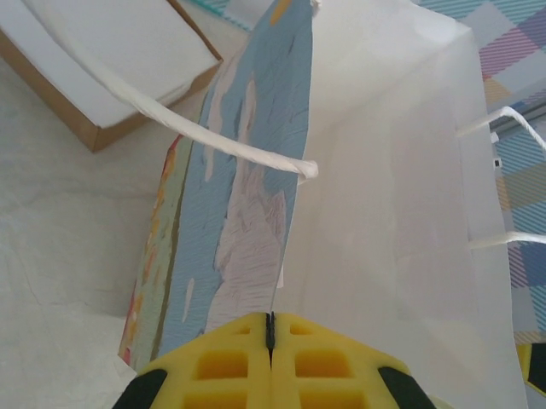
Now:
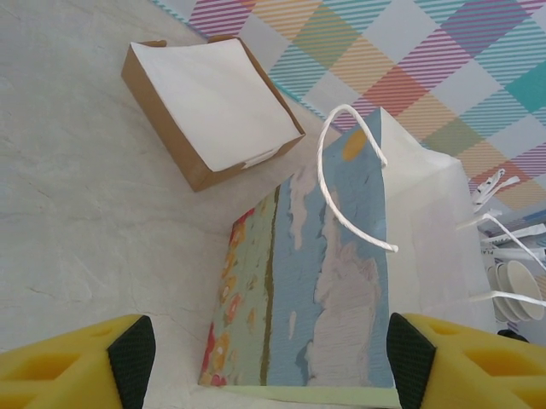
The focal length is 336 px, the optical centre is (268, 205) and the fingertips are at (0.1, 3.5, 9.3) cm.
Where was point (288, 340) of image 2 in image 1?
[181, 323]
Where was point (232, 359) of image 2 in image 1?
[138, 332]
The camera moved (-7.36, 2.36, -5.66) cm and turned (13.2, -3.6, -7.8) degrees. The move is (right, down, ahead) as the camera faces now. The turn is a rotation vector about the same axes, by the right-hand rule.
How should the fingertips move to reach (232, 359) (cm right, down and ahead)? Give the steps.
In image 1: (138, 332)
Lens distortion: small
Corrected for the turn = (138, 332) rotated by (-13.2, 3.6, 7.8) degrees = (125, 405)
Shift in x = 125 − 232 = -107 px
Pixels from centre = 125 − 268 = -143 px
Depth = (focal length × move right − pixels from centre × move ahead) ÷ shift = (336 × (-7.36) − (-143) × (-5.66)) ÷ (-107) = (-2472.96 − 809.38) ÷ (-107) = -3282.34 ÷ (-107) = 30.7 cm
Right of the camera = (x − centre x) × depth ÷ focal length = (232 − 268) × 30.7 ÷ 336 = -3.3 cm
Down from the camera = (y − centre y) × depth ÷ focal length = (359 − 205) × 30.7 ÷ 336 = 14.1 cm
Offset = (right, down, depth) − fingertips = (-3.3, 14.1, 30.7) − (0.1, 3.5, 9.3) = (-3.4, 10.6, 21.4) cm
If I closed now, would that point be between the fingertips? no
